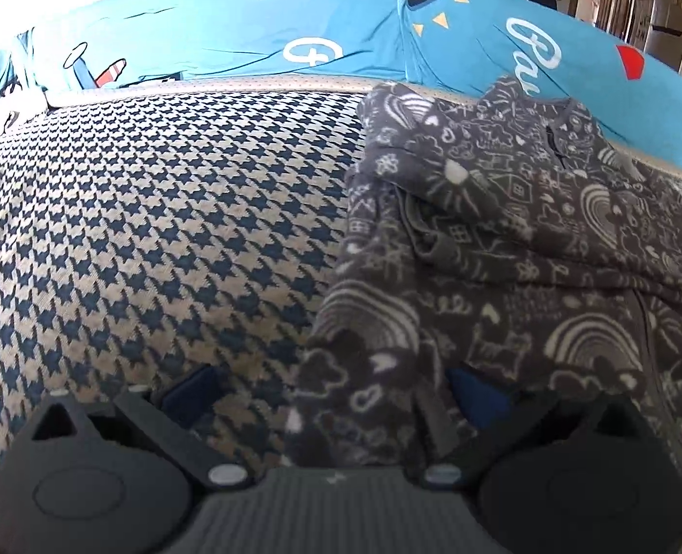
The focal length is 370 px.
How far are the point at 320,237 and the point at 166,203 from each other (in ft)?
0.390

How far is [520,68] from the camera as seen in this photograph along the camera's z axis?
1.204 ft

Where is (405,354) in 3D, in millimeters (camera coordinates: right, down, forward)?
(26, 31, 142)

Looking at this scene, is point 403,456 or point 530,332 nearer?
point 403,456

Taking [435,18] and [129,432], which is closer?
[129,432]

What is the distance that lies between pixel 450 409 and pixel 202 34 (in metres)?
0.515

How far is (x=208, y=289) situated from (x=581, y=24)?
549mm

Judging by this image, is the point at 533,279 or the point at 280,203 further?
the point at 280,203

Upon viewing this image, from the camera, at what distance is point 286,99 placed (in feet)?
1.206

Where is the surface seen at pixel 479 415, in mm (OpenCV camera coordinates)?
(45, 45, 106)

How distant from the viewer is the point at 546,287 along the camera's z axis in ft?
0.601

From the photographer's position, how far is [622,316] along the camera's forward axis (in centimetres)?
16.5

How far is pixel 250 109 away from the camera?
0.346m

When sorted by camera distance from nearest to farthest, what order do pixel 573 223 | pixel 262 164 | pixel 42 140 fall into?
pixel 573 223, pixel 262 164, pixel 42 140

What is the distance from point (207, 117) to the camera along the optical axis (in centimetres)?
33.5

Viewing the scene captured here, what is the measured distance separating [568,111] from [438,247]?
11.81 inches

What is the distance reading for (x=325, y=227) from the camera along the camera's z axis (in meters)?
0.227

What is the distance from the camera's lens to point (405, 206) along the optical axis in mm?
206

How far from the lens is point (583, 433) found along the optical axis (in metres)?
0.063

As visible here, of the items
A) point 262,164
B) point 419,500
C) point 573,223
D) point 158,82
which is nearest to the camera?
point 419,500

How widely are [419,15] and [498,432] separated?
18.02 inches

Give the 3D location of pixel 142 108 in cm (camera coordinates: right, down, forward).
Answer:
(-24.2, -20.8, 36.5)

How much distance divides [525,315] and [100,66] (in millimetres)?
641
